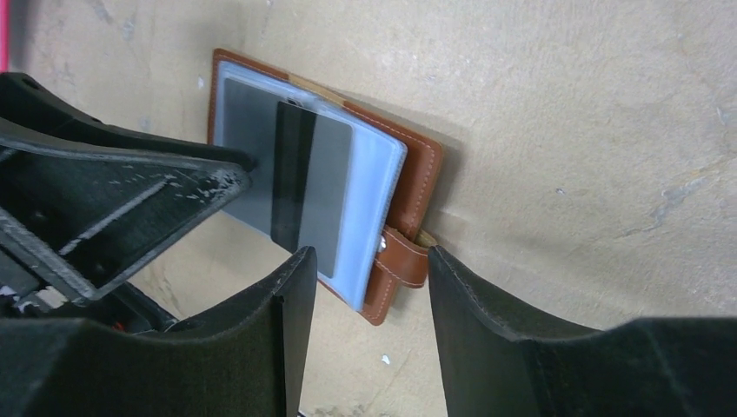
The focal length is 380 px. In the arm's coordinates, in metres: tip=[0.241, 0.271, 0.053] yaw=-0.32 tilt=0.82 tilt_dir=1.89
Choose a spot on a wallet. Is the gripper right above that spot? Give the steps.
Wallet: at (397, 268)
Going straight down, the gripper lands at: (399, 237)
Offset right in the picture ≈ -0.001 m
Offset up in the picture ≈ -0.014 m
Picture right, in the arm's axes = (cos(yaw), sin(yaw)) = (cos(-0.32), sin(-0.32)) = (0.949, -0.315)
Picture up, in the arm's axes = (-sin(yaw), cos(yaw)) = (0.315, 0.949)
Move = offset right * picture right + offset up * picture up = -0.001 * (0.949, -0.315) + (-0.014) * (0.315, 0.949) = (-0.005, -0.013) m
Goal = tip + move = (0.241, 0.271) + (-0.005, -0.013) = (0.236, 0.258) m
Length of the move = sqrt((-0.005)^2 + (-0.013)^2) = 0.014 m
Lined up (within 0.02 m)? 0.014 < 0.02, so yes
